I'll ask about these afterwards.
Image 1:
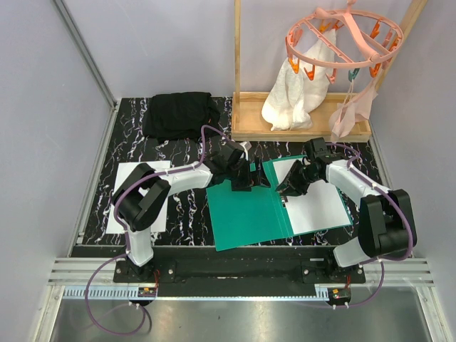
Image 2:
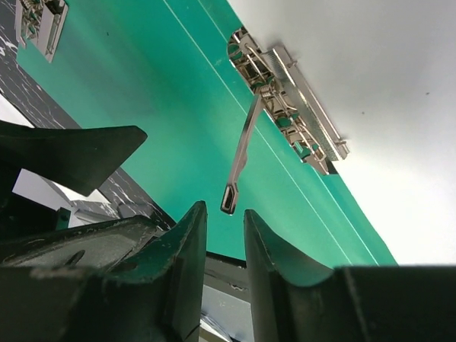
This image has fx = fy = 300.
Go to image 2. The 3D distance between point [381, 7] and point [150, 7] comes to 12 centimeters.
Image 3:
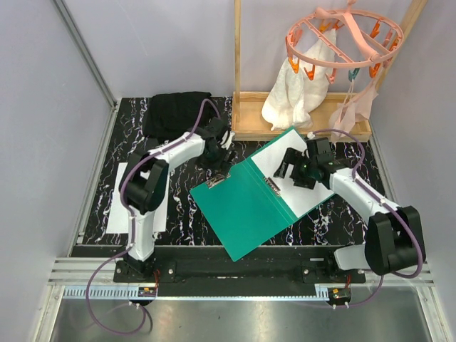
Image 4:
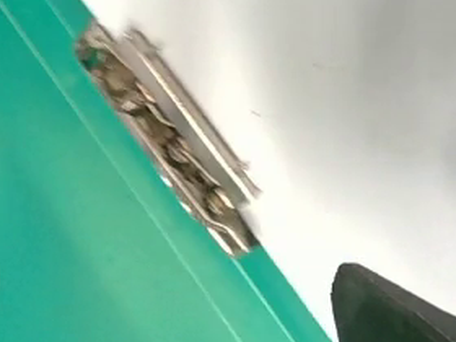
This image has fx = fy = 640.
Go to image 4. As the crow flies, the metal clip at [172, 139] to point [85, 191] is 5 centimeters.
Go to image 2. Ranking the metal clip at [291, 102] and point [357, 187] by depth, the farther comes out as point [357, 187].
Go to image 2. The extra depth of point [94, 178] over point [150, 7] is 7 centimeters.
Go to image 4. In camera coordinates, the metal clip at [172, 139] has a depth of 23 centimeters.
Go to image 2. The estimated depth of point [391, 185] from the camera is 16 centimeters.
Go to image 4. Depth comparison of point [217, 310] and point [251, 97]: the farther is point [217, 310].
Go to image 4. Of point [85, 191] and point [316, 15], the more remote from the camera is point [85, 191].
